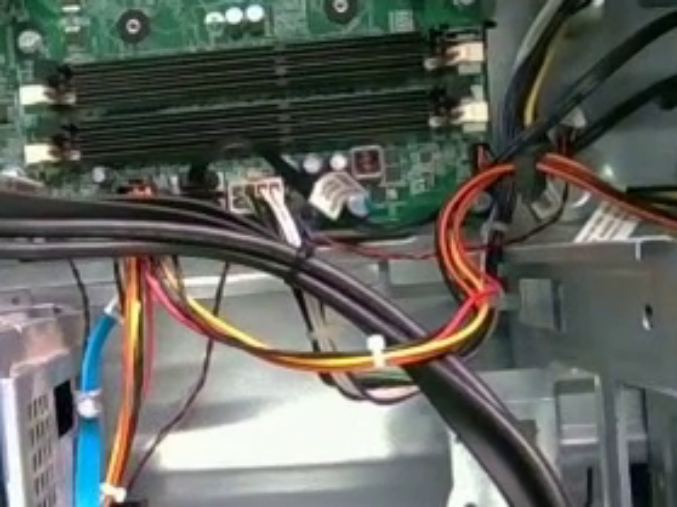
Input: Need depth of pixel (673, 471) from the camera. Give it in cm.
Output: 23.8 centimetres
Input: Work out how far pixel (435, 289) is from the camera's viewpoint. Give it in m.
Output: 0.369 metres
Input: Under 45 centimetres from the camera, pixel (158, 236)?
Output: Yes
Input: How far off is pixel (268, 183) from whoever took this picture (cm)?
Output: 32.7 centimetres
